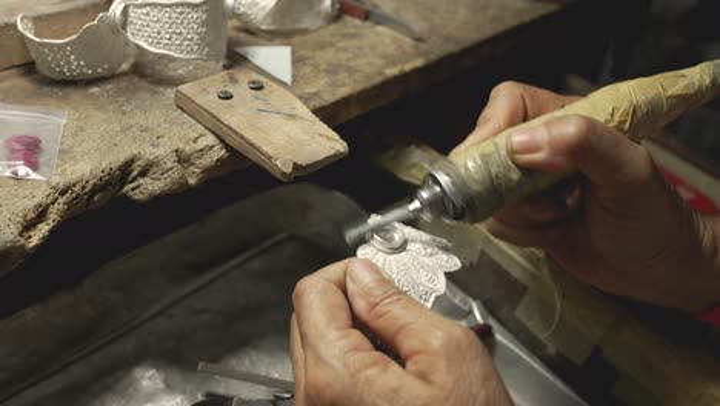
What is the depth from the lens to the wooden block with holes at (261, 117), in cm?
60.9
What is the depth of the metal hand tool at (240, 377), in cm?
61.3
